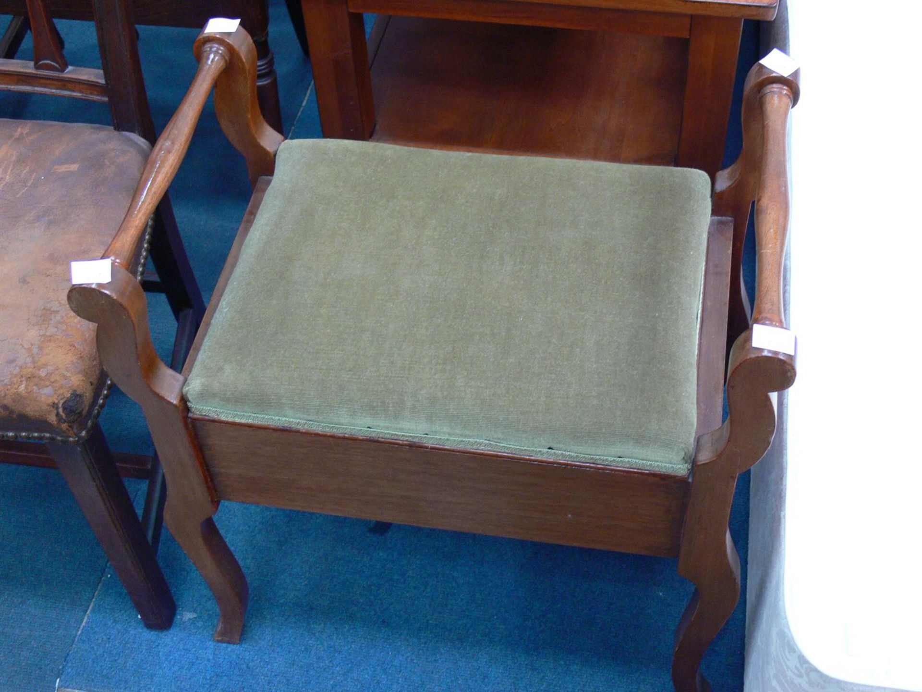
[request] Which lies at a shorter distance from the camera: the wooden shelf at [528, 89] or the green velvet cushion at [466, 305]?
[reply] the green velvet cushion
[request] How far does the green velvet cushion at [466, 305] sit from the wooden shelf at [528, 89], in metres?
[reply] 0.637 m
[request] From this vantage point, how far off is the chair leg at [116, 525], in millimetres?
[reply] 1789 mm
